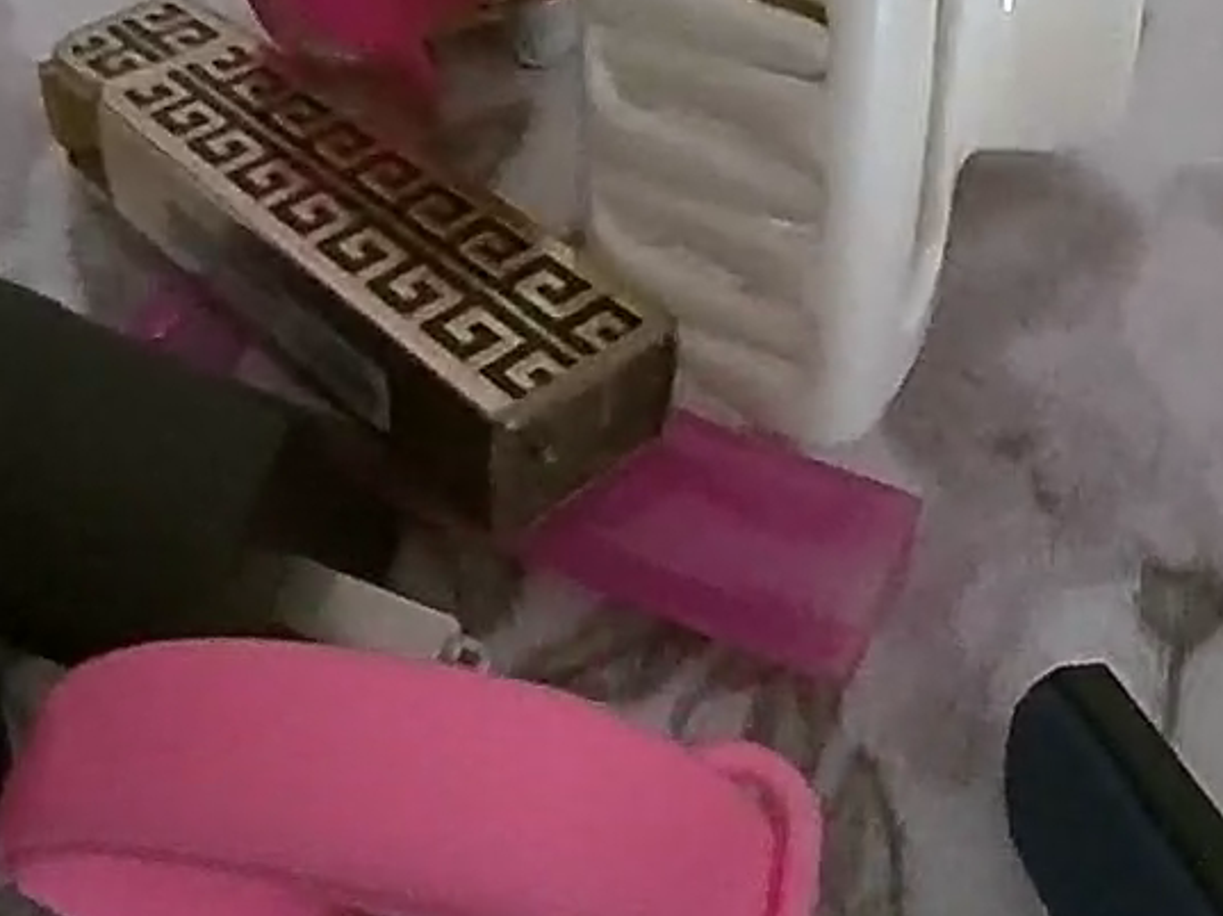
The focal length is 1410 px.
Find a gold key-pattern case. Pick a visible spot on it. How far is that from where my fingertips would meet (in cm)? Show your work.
Where the fingertips would meet: at (505, 668), depth ≈ 12.9 cm
Gold key-pattern case: at (370, 272), depth ≈ 12.2 cm
Forward = object depth − fingertip depth = 12.2 − 12.9 = -0.7 cm
Right of the fingertips ≈ -1.2 cm
Down from the fingertips ≈ -3.7 cm
Total distance = √(forward² + right² + down²) = √((-0.7)² + (-1.2)² + (-3.7)²) = 4.0 cm
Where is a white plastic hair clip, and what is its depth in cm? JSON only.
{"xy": [780, 90], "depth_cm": 10.3}
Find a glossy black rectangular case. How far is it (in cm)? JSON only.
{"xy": [39, 477], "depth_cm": 10.8}
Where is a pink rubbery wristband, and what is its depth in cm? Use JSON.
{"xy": [415, 876], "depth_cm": 8.4}
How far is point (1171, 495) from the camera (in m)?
0.121
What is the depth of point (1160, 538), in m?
0.120
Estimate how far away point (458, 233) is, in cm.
12.6
